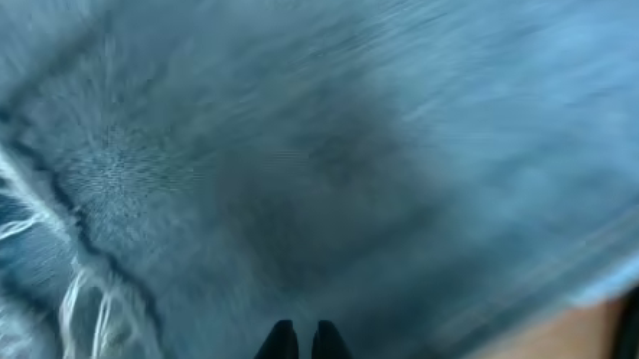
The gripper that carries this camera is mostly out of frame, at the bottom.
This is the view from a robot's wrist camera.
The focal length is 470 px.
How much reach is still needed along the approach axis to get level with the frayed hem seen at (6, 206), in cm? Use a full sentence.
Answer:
Projected onto the approach axis, the distance from the fingertips to the frayed hem seen at (6, 206) comes to 2.8 centimetres.
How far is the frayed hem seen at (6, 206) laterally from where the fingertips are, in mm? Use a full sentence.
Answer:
The arm's lateral step to align the jaws with the frayed hem seen at (6, 206) is 74 millimetres to the left.
